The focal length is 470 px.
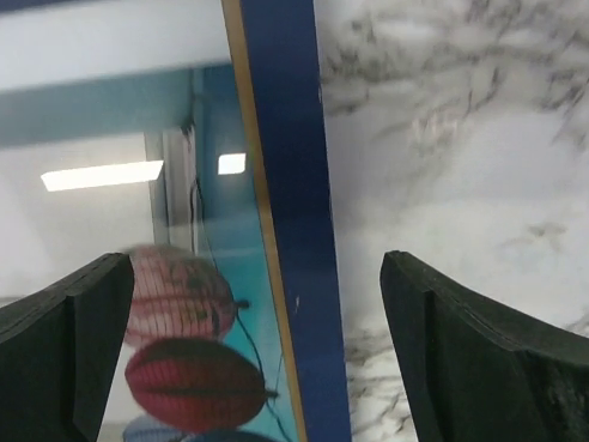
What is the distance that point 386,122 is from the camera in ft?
0.521

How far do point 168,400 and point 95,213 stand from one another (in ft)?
0.322

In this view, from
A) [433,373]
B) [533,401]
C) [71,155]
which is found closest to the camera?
[533,401]

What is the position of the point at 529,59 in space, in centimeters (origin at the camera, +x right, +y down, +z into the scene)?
(7.4, -5.1, 14.8)

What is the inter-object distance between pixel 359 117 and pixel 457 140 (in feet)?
0.114

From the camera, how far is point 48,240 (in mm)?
184

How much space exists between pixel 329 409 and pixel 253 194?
0.366 feet

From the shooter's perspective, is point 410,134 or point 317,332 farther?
point 317,332

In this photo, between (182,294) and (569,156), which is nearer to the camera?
(569,156)

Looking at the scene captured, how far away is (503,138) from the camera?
16.1 centimetres

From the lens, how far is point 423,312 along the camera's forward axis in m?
0.113

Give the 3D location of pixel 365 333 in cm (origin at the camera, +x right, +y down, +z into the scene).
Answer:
(3.0, 4.8, 20.4)

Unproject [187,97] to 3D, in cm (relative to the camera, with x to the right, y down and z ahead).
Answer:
(-3.6, -4.1, 15.5)

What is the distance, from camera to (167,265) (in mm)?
187

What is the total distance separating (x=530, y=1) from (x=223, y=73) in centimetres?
9.6

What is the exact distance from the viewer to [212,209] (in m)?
0.174

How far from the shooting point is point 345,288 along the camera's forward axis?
193 millimetres

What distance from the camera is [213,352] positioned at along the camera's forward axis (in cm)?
20.6

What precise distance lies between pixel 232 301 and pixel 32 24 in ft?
0.402

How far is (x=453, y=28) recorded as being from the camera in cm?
14.4

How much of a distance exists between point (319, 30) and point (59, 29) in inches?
3.28

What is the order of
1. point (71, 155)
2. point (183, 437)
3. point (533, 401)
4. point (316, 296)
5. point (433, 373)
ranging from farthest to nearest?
point (183, 437) > point (316, 296) > point (71, 155) > point (433, 373) > point (533, 401)
